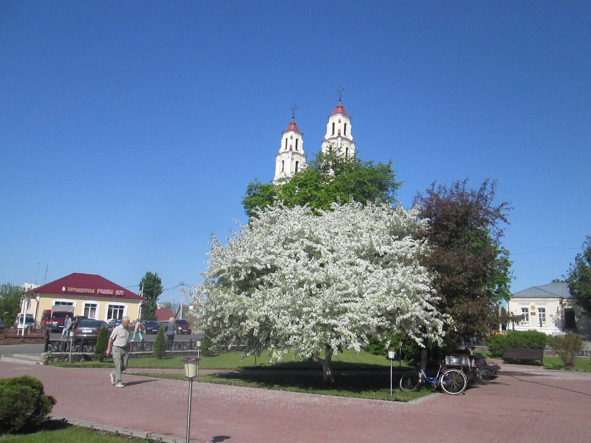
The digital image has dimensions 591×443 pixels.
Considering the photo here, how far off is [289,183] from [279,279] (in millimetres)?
19174

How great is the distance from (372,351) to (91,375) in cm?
1655

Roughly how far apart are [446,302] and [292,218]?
17.3 ft

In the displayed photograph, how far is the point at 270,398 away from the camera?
11.2 metres

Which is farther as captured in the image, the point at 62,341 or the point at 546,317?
the point at 546,317

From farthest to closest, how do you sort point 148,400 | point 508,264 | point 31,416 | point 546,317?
1. point 546,317
2. point 508,264
3. point 148,400
4. point 31,416

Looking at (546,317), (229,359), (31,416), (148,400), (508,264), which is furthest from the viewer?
(546,317)

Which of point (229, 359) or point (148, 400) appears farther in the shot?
point (229, 359)

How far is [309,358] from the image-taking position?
1298 cm

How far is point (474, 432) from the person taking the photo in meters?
8.09

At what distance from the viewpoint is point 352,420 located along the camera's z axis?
8934 millimetres

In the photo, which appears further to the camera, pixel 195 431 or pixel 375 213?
pixel 375 213

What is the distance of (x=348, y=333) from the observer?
37.2 ft

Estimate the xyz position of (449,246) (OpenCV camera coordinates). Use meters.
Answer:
(4.97, 0.80, 14.96)

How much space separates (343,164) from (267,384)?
22.8 metres

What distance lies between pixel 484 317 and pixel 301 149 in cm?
6198

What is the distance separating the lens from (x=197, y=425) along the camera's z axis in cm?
806

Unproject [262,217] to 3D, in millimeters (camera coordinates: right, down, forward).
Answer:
(-1136, -132, 15839)

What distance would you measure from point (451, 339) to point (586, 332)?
44.8 meters

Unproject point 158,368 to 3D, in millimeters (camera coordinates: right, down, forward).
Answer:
(-4853, 5229, 16564)

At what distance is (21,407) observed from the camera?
6834mm

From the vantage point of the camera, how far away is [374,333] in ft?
40.0

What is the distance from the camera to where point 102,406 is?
30.9 ft
